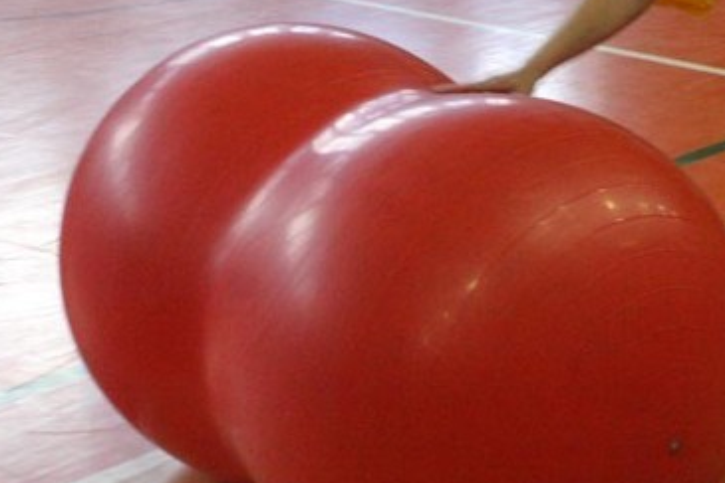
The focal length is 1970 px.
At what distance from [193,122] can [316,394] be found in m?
0.74

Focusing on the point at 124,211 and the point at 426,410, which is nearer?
the point at 426,410

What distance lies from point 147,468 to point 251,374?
0.91 m

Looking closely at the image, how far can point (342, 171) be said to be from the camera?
132 inches

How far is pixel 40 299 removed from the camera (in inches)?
201

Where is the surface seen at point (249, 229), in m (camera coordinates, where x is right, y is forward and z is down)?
(-0.20, 3.45, -0.02)

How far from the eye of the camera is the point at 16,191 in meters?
5.92

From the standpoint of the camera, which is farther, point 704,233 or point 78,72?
point 78,72

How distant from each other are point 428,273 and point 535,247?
0.18 meters

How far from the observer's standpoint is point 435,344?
311cm

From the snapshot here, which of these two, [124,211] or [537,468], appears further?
[124,211]

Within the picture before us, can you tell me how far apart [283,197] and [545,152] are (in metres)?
0.47

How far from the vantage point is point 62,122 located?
663cm

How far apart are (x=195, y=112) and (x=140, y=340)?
1.45 feet

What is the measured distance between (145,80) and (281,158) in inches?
17.8

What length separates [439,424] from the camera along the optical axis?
3.12 meters

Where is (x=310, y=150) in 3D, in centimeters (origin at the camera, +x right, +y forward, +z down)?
(-9, 349, -16)

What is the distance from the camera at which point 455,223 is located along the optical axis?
10.5ft

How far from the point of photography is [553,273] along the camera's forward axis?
124 inches

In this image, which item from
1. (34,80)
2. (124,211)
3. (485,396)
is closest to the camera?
(485,396)

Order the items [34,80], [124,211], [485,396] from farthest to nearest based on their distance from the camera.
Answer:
1. [34,80]
2. [124,211]
3. [485,396]

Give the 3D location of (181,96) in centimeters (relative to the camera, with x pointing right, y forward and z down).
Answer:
(-35, 378, -28)

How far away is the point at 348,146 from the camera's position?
3.41 m
